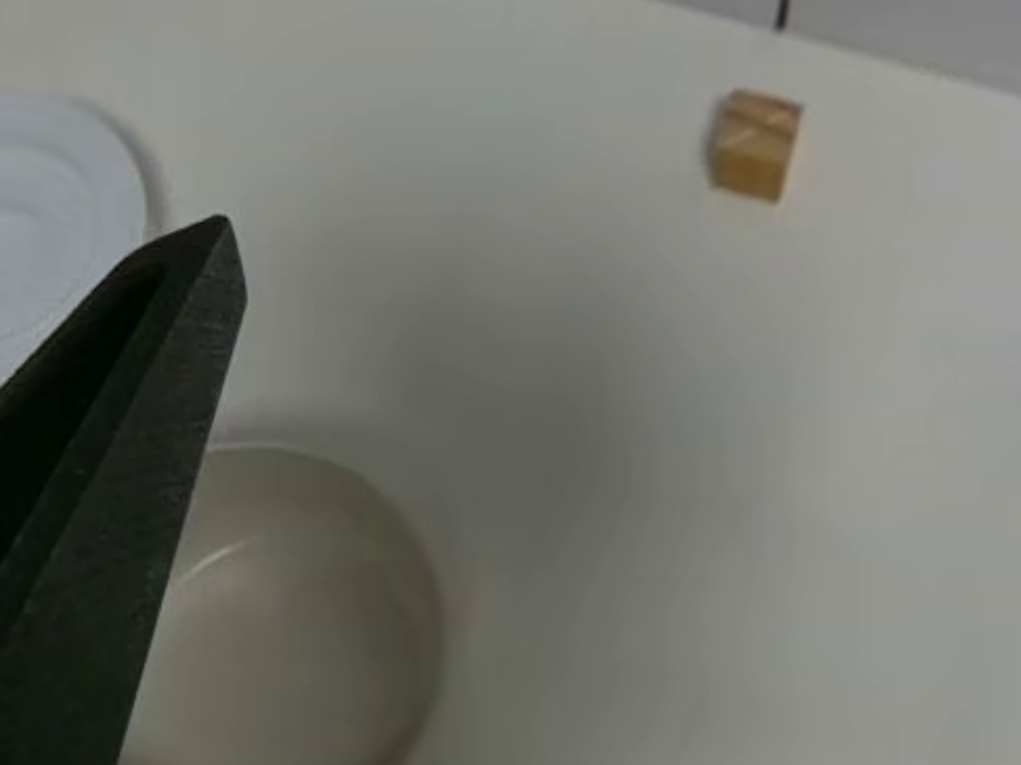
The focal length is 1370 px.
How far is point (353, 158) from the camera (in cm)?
48.9
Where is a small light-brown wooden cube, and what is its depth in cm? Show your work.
Pixel: (757, 118)
Edges: (740, 194), (764, 94)
Size in pixels = sqrt((764 - 740)^2 + (194 - 94)^2) = 103 px
Real size ≈ 3.5 cm
Depth = focal length * real size / size in pixels = 1370 * 3.5 / 103 = 46.6 cm
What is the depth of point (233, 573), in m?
0.411
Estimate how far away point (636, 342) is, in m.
0.462
